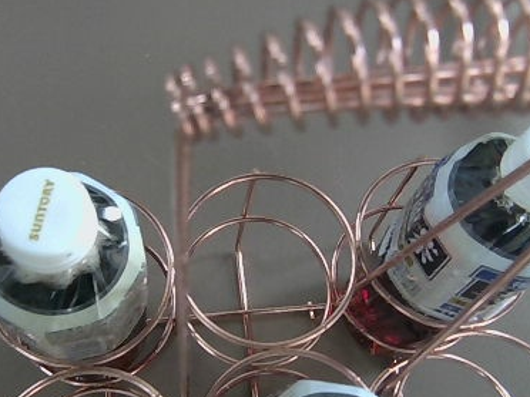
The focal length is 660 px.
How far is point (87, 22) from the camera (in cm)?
48.6
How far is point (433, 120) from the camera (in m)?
0.476
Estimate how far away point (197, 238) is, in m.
0.432
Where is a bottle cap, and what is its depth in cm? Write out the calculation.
Pixel: (46, 224)
Endpoints: (21, 173), (69, 268)
Apparent size = √((69 − 21)² + (268 − 173)²) = 106 px
Physical size ≈ 3.3 cm
Depth = focal length × physical size ÷ apparent size = 660 × 3.3 ÷ 106 = 20.5 cm
